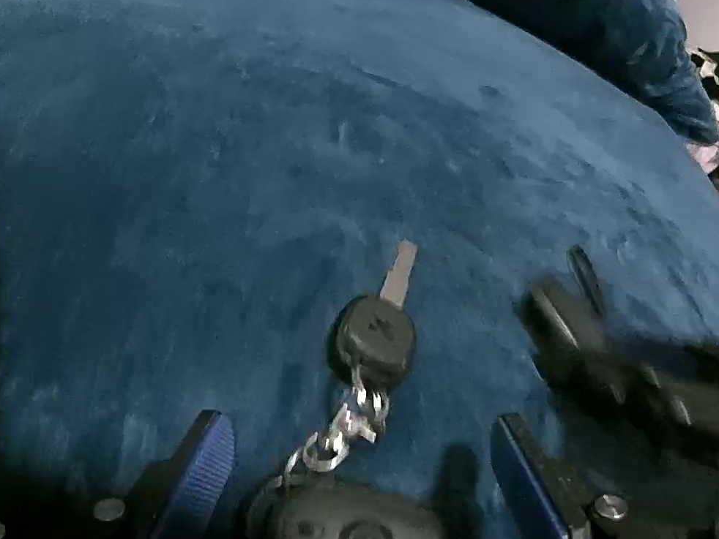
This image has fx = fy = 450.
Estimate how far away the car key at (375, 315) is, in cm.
14.6
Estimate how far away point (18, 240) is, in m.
0.11
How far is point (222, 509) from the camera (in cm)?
9.7
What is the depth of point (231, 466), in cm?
10.1
